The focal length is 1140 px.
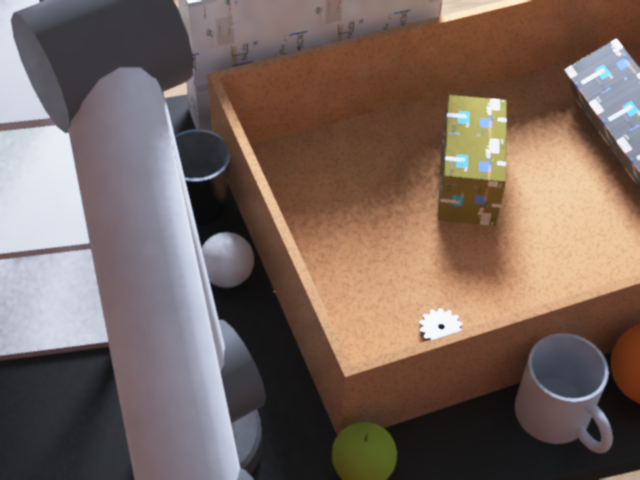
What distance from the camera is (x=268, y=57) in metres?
1.25

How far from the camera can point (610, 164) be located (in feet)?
4.27

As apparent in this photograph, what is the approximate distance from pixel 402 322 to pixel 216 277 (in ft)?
0.64

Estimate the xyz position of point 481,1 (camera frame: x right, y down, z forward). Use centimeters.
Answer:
(35.7, -52.7, 251.2)

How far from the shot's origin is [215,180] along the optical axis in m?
1.18

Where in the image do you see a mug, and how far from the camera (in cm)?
(568, 378), 111.5 cm

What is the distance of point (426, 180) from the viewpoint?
128.2cm

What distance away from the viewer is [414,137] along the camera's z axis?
132.2 centimetres

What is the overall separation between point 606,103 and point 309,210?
1.161 feet

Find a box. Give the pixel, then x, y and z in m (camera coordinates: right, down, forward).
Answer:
(473,160), at (0.162, -0.084, 1.202)

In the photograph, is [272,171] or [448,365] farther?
[272,171]

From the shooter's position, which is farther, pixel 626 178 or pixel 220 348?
pixel 626 178

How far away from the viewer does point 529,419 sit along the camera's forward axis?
42.34 inches

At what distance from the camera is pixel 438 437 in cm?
108.6

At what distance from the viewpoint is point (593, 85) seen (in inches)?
50.76

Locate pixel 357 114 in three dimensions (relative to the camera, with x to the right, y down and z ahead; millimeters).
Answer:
(44, -148, 1339)

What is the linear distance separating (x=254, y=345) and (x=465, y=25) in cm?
44.3

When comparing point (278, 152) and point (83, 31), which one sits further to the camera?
point (278, 152)

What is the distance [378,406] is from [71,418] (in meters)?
0.30
